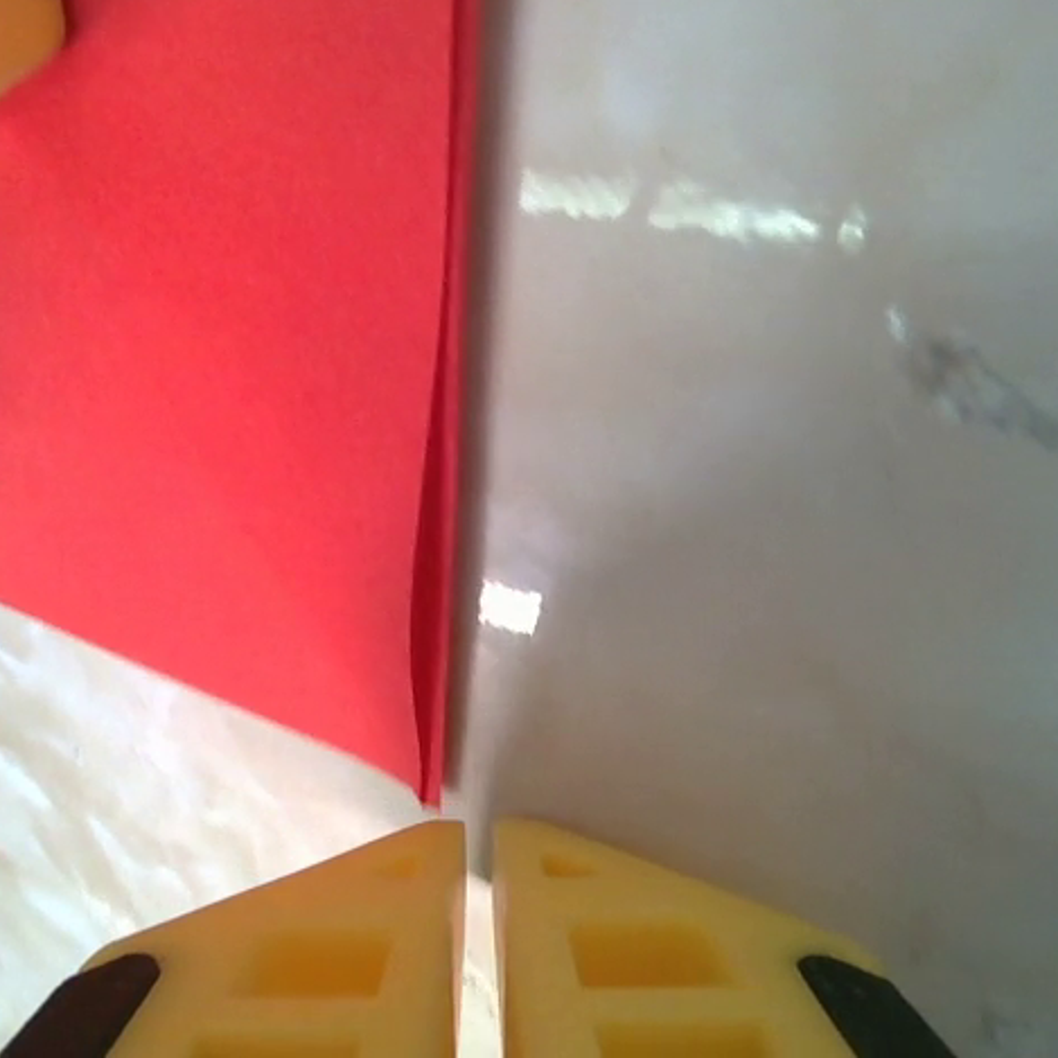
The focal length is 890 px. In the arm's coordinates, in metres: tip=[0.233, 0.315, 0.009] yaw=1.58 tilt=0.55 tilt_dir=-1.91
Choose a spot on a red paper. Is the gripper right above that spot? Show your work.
Red paper: pixel (172, 278)
Spot straight below the gripper: (482, 861)
Error right in the image ≈ -0.034 m
Error up in the image ≈ 0.059 m
Image right, in the arm's axes = (cos(yaw), sin(yaw)) = (cos(1.58), sin(1.58)) = (-0.009, 1.000)
Image up, in the arm's axes = (-sin(yaw), cos(yaw)) = (-1.000, -0.009)
Move = error right × image right + error up × image up = -0.034 × (-0.009, 1.000) + 0.059 × (-1.000, -0.009) = (-0.059, -0.035) m
New position = tip + move = (0.233, 0.315) + (-0.059, -0.035) = (0.174, 0.280) m
Length of the move = √((-0.059)² + (-0.035)²) = 0.069 m
Lined up (within 0.02 m)? 0.069 ≥ 0.02, so no
